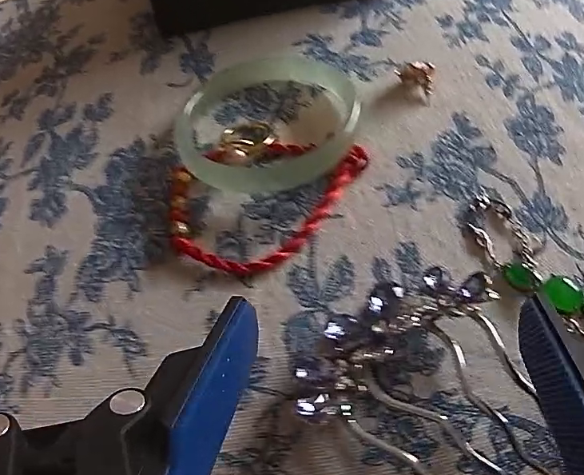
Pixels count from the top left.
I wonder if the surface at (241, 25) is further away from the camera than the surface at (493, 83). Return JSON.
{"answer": true}
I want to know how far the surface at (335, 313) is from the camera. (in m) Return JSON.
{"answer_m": 0.143}
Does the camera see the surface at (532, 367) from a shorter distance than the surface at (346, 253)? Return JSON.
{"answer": true}
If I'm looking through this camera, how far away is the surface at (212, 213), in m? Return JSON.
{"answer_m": 0.168}
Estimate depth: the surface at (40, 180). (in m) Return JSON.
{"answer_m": 0.187}
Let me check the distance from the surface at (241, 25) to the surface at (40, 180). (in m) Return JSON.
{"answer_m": 0.123}
